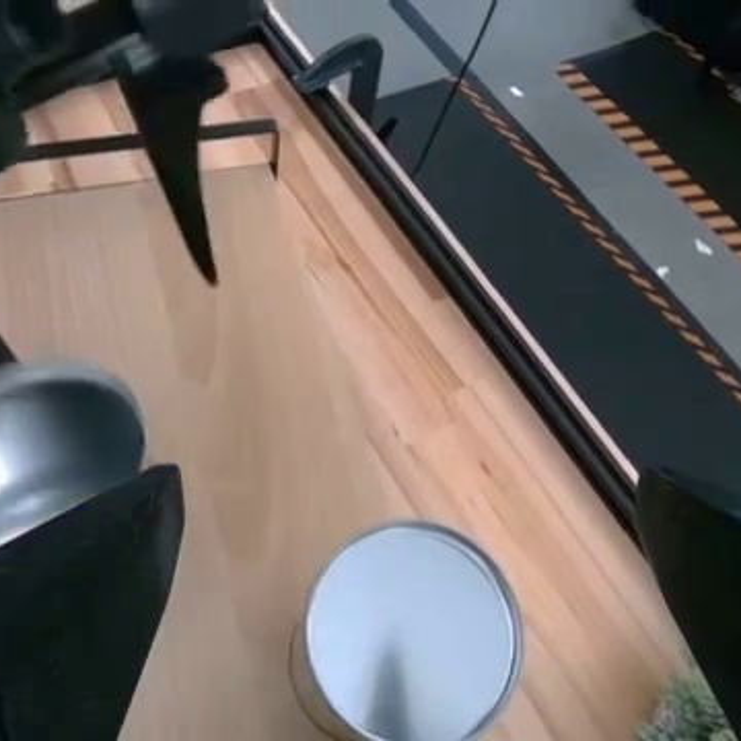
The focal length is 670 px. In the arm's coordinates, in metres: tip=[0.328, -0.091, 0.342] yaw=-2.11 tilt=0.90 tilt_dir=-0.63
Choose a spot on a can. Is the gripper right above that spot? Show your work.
Can: pixel (406, 649)
Where the gripper would land: (351, 619)
Offset right in the image ≈ 0.016 m
Offset up in the image ≈ -0.008 m
Image right, in the arm's axes = (cos(yaw), sin(yaw)) = (cos(-2.11), sin(-2.11)) = (-0.513, -0.858)
Image up, in the arm's axes = (-sin(yaw), cos(yaw)) = (0.858, -0.513)
Move = offset right × image right + offset up × image up = 0.016 × (-0.513, -0.858) + (-0.008) × (0.858, -0.513) = (-0.015, -0.010) m
New position = tip + move = (0.328, -0.091) + (-0.015, -0.010) = (0.313, -0.101) m
Length of the move = √((-0.015)² + (-0.010)²) = 0.018 m
Lined up (within 0.02 m)? 0.018 < 0.02, so yes
